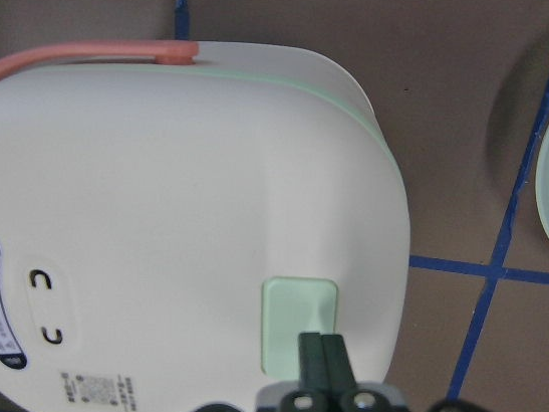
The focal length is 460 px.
What's the distance from my viewpoint to the point at <45, 261>? (in mm)
164 millimetres.

How far does the camera sit from the point at <127, 158>? (in mm)
146 millimetres.

Given the point at <281, 389> and the point at <381, 140>, return the one closer to the camera.
The point at <281, 389>.

Which one's nearer, the point at <95, 145> or the point at <364, 348>?
The point at <95, 145>.

camera to the point at <230, 26> distance pls
(in mm)
301 millimetres.

Quick check: how far is the point at <95, 145> from the point at <45, 261>? (in mm)
48 millimetres.

The point at <127, 158> to the point at <364, 348>, how far? (in mm)
106 millimetres.

